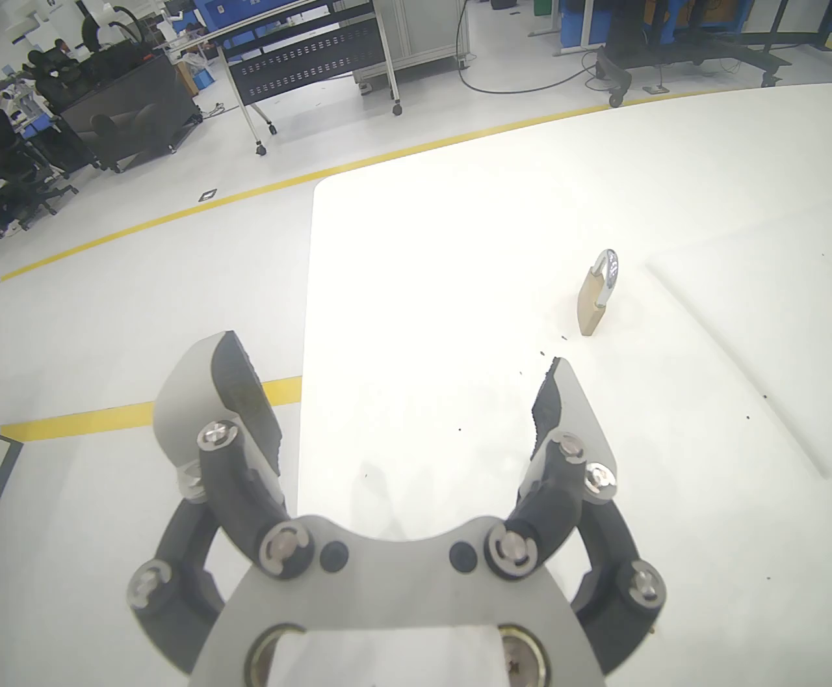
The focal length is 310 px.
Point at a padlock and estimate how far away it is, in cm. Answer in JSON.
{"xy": [595, 296], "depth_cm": 22.3}
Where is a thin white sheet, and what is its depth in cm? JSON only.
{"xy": [728, 337], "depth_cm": 22.4}
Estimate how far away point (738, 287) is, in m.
0.243
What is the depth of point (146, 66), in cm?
254.6
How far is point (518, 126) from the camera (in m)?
1.881
